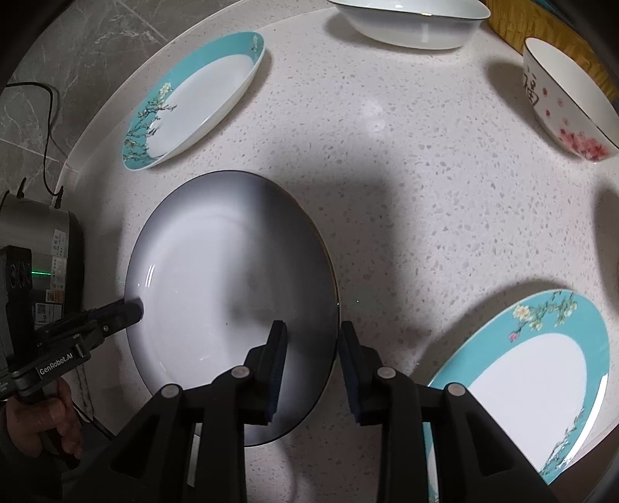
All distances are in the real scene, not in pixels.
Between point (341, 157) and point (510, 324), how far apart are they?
149mm

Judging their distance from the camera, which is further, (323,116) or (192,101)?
(192,101)

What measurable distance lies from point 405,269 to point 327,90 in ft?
0.517

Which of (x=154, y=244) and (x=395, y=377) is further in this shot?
(x=154, y=244)

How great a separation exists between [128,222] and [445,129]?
0.331 metres

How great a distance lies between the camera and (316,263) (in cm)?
13.3

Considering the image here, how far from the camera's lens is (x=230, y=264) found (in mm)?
158

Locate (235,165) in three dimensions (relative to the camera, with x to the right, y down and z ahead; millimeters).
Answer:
(-62, -84, 176)

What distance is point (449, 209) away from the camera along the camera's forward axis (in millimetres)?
126

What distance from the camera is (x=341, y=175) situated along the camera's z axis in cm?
14.8

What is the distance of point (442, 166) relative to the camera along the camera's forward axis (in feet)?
0.421

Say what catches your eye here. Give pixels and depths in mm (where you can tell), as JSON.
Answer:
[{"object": "black cable", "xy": [50, 113]}, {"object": "grey-white glazed ceramic plate", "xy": [232, 302], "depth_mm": 155}]

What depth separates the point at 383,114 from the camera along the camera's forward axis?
0.470ft

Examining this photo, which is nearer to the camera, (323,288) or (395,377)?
(395,377)

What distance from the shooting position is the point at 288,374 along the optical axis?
0.439ft

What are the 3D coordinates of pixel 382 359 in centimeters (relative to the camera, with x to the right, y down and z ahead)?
(4.3, 5.6, 13.1)

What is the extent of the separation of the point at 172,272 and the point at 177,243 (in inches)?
0.97

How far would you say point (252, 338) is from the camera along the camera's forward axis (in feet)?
0.481
